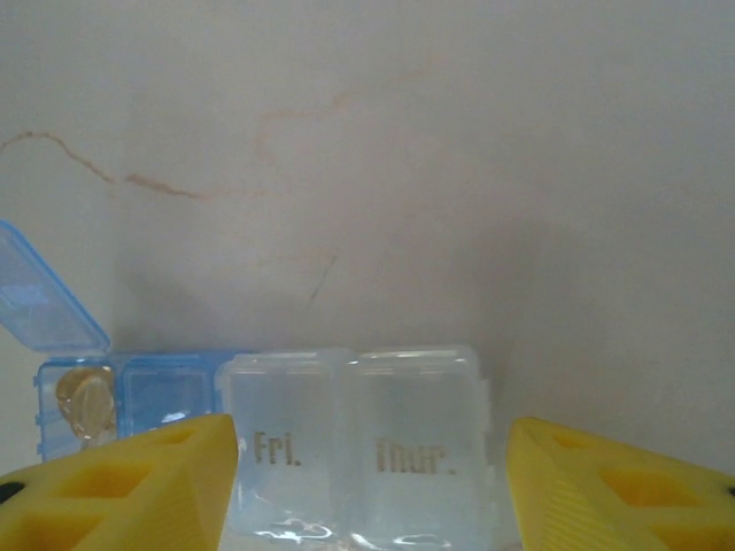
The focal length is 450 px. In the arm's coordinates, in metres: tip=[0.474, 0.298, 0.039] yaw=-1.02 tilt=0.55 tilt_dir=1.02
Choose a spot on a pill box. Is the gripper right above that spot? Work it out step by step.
Pill box: pixel (363, 450)
Spot straight below the gripper: (371, 436)
Error right in the image ≈ -0.001 m
Error up in the image ≈ -0.004 m
Image right, in the arm's axes = (cos(yaw), sin(yaw)) = (cos(-1.02), sin(-1.02)) = (0.523, -0.852)
Image up, in the arm's axes = (-sin(yaw), cos(yaw)) = (0.852, 0.523)
Move = error right × image right + error up × image up = -0.001 × (0.523, -0.852) + (-0.004) × (0.852, 0.523) = (-0.004, -0.001) m
Target = tip + move = (0.474, 0.298) + (-0.004, -0.001) = (0.470, 0.297) m
Distance to move = √((-0.004)² + (-0.001)²) = 0.004 m
Lined up (within 0.02 m)? 0.004 < 0.02, so yes
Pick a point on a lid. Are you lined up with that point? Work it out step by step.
Lid: pixel (41, 312)
Spot straight below the gripper: (371, 436)
Error right in the image ≈ -0.115 m
Error up in the image ≈ 0.020 m
Image right, in the arm's axes = (cos(yaw), sin(yaw)) = (cos(-1.02), sin(-1.02)) = (0.523, -0.852)
Image up, in the arm's axes = (-sin(yaw), cos(yaw)) = (0.852, 0.523)
Move = error right × image right + error up × image up = -0.115 × (0.523, -0.852) + 0.020 × (0.852, 0.523) = (-0.043, 0.108) m
Target = tip + move = (0.474, 0.298) + (-0.043, 0.108) = (0.431, 0.406) m
Distance to move = √((-0.043)² + 0.108²) = 0.116 m
Lined up (within 0.02 m)? 0.116 ≥ 0.02, so no
